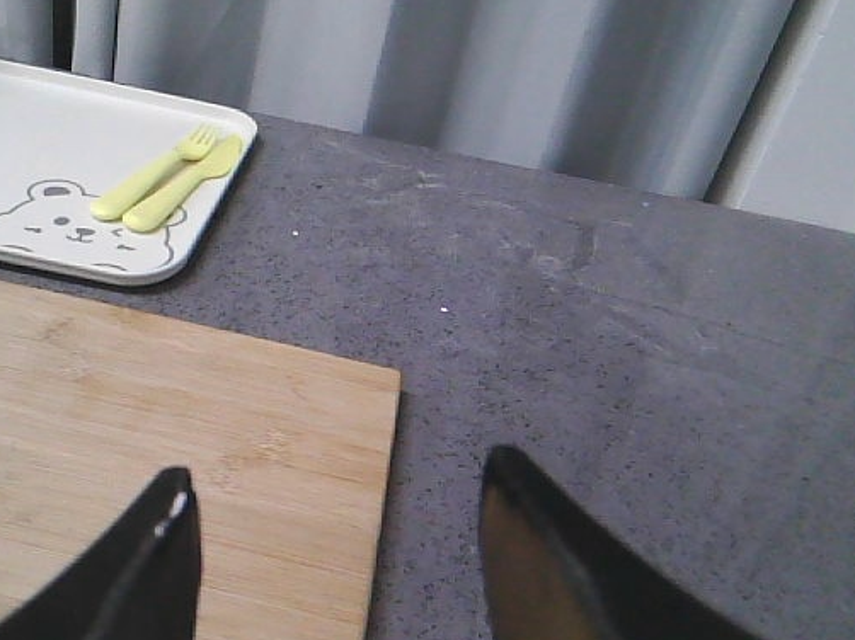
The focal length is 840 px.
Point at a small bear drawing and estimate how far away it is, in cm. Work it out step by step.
Position in the image: (50, 225)
Edges: (11, 208), (171, 247)
Size in the image = sqrt((171 - 11)**2 + (247 - 208)**2) = 165 px
True size ~ 10.4 cm
Distance = focal length * true size / size in the image = 840 * 10.4 / 165 = 52.9 cm
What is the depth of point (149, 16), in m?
0.71
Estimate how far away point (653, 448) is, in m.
0.44
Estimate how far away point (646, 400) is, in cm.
47.5
